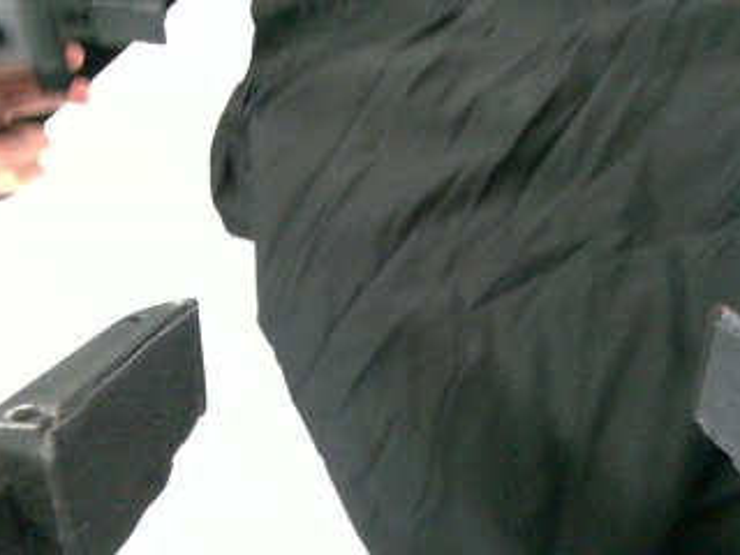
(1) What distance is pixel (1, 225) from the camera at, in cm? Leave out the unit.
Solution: 39.5
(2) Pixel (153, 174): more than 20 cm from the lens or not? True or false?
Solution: true
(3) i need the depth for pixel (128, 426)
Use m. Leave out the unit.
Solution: 0.068
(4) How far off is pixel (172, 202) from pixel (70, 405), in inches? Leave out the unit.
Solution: 9.7
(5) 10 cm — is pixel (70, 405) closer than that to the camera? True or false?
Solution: true
